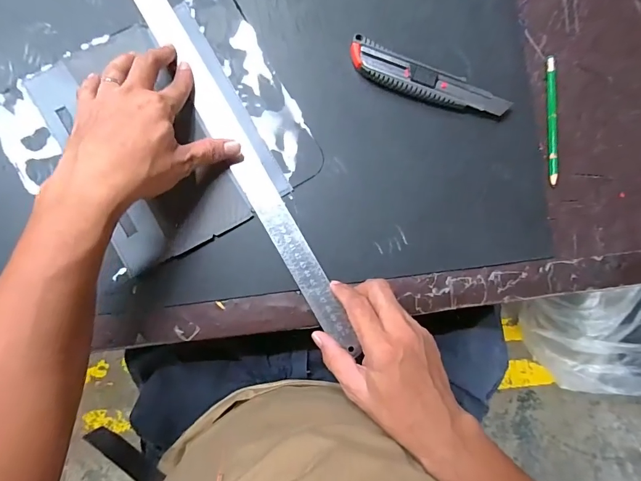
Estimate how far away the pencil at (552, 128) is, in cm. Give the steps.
Edges: (550, 55), (554, 186)
True size across the view ≈ 13.7 cm
Apparent size = √((554 - 550)² + (186 - 55)²) = 131 px
Focal length ≈ 380 px
Distance = focal length × true size / apparent size = 380 × 13.7 / 131 = 39.7 cm
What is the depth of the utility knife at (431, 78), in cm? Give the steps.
Edges: (349, 50), (503, 115)
True size across the view ≈ 16.9 cm
Apparent size = √((503 - 349)² + (115 - 50)²) = 167 px
Distance = focal length × true size / apparent size = 380 × 16.9 / 167 = 38.5 cm
